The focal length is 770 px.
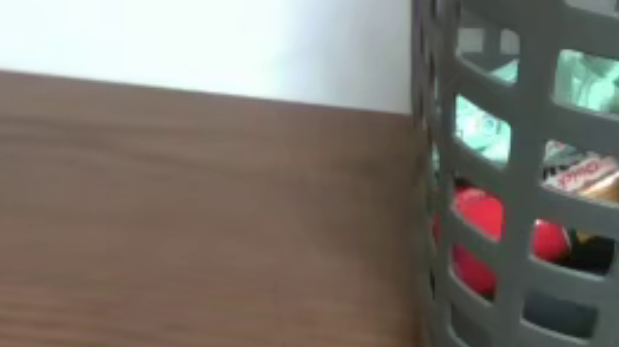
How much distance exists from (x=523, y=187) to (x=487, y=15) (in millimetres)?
44

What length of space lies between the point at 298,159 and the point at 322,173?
2.6 cm

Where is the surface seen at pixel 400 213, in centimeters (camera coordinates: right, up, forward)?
(5.8, -2.6, 48.4)

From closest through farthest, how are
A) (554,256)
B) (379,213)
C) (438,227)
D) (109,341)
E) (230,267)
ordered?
(554,256) < (438,227) < (109,341) < (230,267) < (379,213)

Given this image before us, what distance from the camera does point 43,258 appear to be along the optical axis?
0.431 m

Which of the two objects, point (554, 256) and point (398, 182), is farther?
point (398, 182)

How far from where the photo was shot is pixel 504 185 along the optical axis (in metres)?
0.193

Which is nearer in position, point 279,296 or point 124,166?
point 279,296

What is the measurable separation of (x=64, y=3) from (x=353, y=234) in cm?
32.6

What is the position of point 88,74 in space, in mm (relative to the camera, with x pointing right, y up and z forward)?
(-175, 79, 665)

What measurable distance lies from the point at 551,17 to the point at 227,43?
0.490 metres

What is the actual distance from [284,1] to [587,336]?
448 millimetres

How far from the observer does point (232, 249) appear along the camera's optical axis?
0.443 meters

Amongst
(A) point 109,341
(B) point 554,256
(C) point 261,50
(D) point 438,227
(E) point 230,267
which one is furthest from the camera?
(C) point 261,50

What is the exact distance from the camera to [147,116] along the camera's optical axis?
1.958 ft

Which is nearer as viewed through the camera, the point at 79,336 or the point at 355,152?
the point at 79,336

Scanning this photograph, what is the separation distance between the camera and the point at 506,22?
0.172 meters

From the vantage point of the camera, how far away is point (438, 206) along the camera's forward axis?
0.229 m

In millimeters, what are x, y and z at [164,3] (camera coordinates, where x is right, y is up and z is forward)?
(-108, 130, 628)

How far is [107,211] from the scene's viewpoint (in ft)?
1.561

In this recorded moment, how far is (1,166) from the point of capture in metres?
0.520

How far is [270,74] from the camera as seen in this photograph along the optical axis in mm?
639

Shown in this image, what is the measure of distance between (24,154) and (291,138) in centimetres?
17.7
